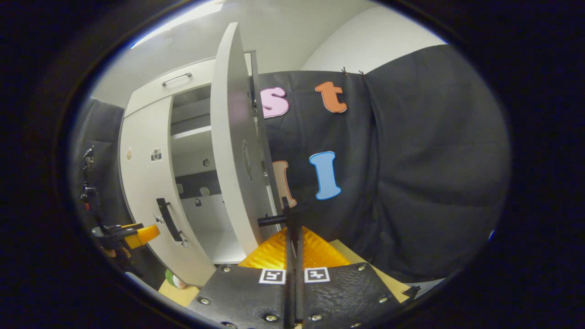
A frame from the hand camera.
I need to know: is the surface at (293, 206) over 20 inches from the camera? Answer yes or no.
yes
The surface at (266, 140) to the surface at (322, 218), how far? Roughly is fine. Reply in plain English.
The distance separating the surface at (266, 140) and the surface at (322, 218) is roughly 30 inches.
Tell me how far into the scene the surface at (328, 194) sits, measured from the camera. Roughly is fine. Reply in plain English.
From the viewpoint of this photo, the surface at (328, 194) is 34 inches away.
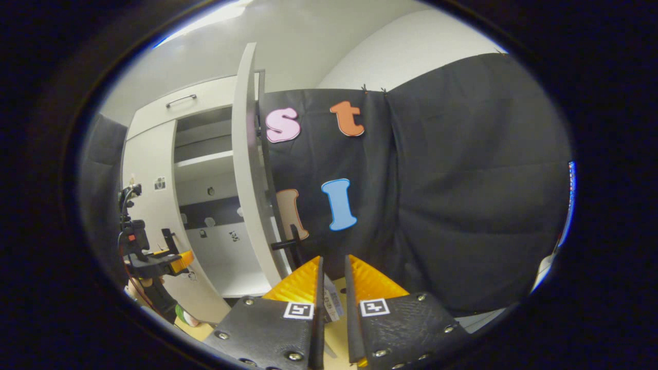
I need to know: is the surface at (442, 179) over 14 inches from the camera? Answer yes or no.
yes
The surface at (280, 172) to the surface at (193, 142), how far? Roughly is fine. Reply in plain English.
The distance separating the surface at (280, 172) and the surface at (193, 142) is roughly 19 inches.
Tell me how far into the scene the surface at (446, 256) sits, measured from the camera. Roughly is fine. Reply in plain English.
From the viewpoint of this photo, the surface at (446, 256) is 28 inches away.
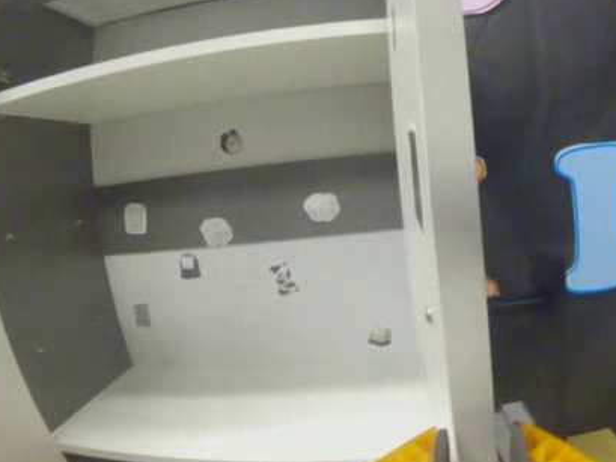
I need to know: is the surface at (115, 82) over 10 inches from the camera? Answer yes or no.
yes
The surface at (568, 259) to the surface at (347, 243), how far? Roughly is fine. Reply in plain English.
The distance separating the surface at (568, 259) and the surface at (347, 243) is roughly 17 inches.
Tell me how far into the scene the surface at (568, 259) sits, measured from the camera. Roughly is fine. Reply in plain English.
From the viewpoint of this photo, the surface at (568, 259) is 31 inches away.
